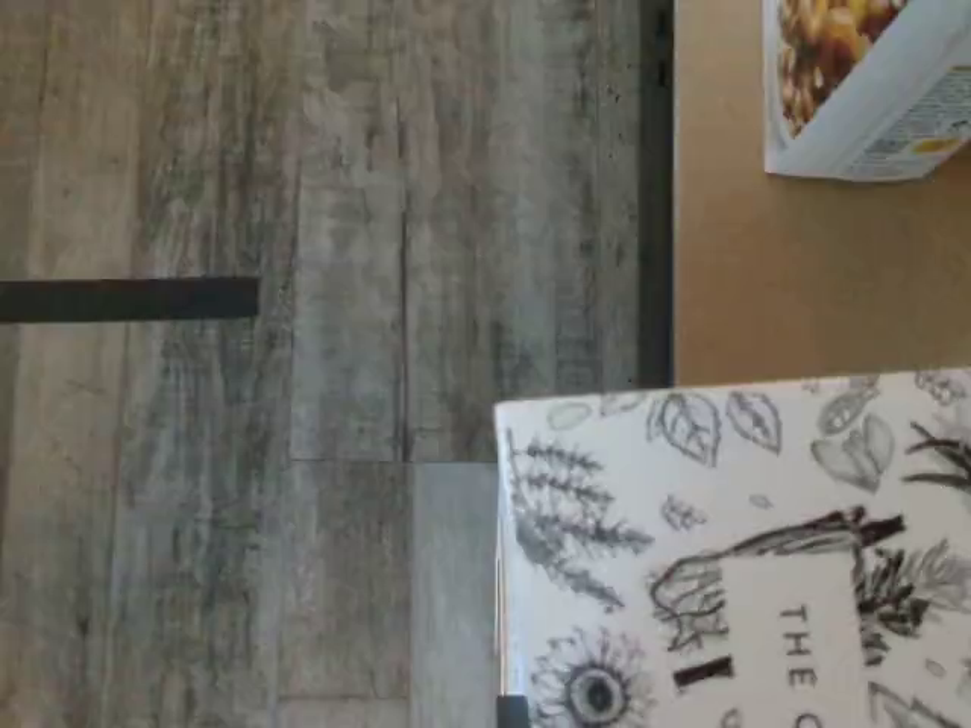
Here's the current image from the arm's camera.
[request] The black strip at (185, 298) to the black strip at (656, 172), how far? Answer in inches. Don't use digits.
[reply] eight inches
